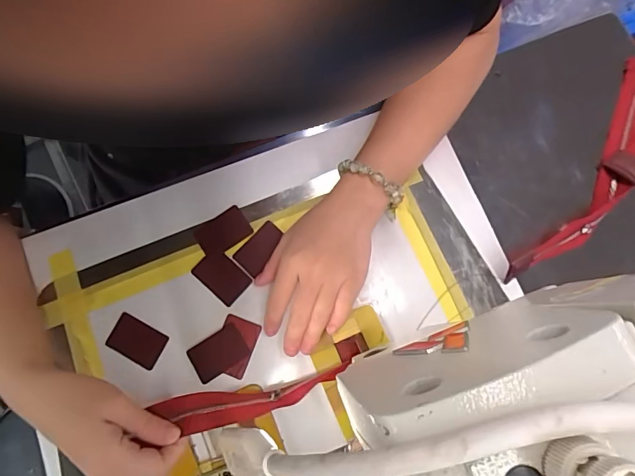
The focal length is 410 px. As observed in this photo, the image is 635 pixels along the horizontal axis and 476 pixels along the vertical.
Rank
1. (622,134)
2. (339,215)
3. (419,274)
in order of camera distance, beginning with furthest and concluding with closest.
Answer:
(622,134) → (419,274) → (339,215)

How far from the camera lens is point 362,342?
380 mm

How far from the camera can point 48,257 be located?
15.32 inches

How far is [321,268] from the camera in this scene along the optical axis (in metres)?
0.336

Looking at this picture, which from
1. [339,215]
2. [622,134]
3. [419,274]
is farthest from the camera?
[622,134]

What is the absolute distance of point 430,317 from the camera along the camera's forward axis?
391 mm

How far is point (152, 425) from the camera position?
11.98 inches

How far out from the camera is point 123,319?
1.252 ft

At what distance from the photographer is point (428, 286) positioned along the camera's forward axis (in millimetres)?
398

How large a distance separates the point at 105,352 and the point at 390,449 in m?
0.331

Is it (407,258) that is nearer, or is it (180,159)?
(407,258)

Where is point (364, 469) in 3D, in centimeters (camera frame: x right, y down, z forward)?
(1.4, 7.3, 13.1)

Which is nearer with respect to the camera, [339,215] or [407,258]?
[339,215]

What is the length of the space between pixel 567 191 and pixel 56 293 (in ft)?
1.685

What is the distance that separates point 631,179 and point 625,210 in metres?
0.030

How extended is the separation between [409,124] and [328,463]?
31.0 cm

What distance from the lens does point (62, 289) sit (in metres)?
0.384

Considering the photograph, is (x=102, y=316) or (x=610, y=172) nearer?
(x=102, y=316)

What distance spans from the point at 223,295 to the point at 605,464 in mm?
323

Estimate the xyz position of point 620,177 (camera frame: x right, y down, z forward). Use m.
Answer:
(0.293, -0.059, 0.423)

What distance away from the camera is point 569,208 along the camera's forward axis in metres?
0.428

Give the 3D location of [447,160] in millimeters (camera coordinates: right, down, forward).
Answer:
(130, -79, 428)

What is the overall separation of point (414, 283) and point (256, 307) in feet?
0.495
